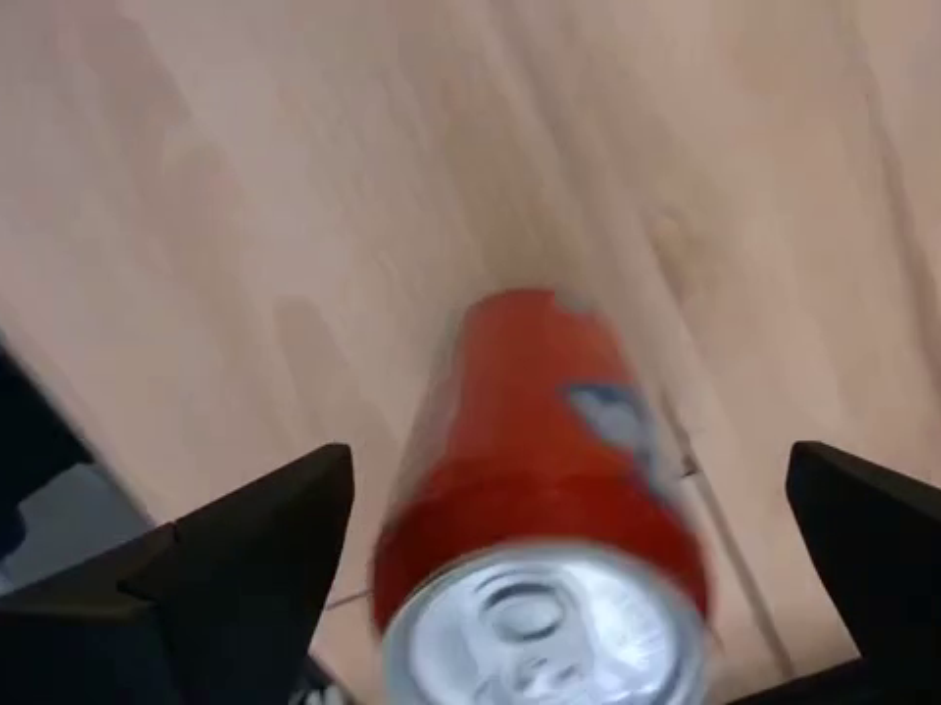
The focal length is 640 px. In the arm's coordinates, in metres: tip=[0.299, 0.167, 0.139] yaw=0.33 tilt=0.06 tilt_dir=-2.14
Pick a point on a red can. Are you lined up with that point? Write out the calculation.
Red can: pixel (540, 521)
Where the gripper would land: (579, 464)
Error right in the picture ~ -0.006 m
Error up in the picture ~ 0.002 m
Picture right, in the arm's axes = (cos(yaw), sin(yaw)) = (cos(0.33), sin(0.33)) = (0.946, 0.324)
Picture up, in the arm's axes = (-sin(yaw), cos(yaw)) = (-0.324, 0.946)
Move = error right * picture right + error up * picture up = -0.006 * (0.946, 0.324) + 0.002 * (-0.324, 0.946) = (-0.006, 0.000) m
Target = tip + move = (0.299, 0.167) + (-0.006, 0.000) = (0.293, 0.167) m
Length of the move = sqrt((-0.006)**2 + 0.000**2) = 0.006 m
Lined up (within 0.02 m)? 0.006 < 0.02, so yes
